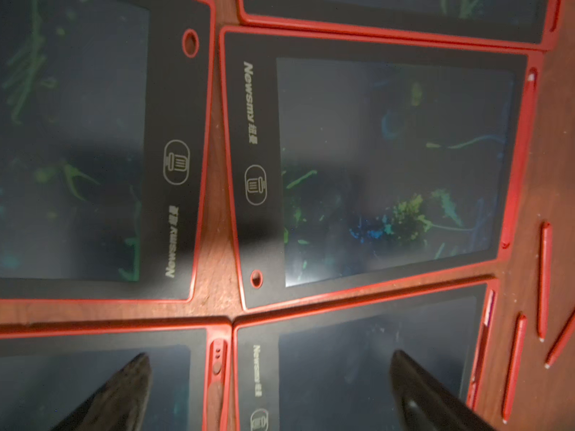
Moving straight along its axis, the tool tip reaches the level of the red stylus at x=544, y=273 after 10.7 cm.
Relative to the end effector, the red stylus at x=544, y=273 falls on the right.
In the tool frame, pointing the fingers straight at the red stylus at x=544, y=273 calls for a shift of 23.8 cm to the right and 4.5 cm down.
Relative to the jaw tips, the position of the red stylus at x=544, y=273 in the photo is higher.
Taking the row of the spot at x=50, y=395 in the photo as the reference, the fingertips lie above it.
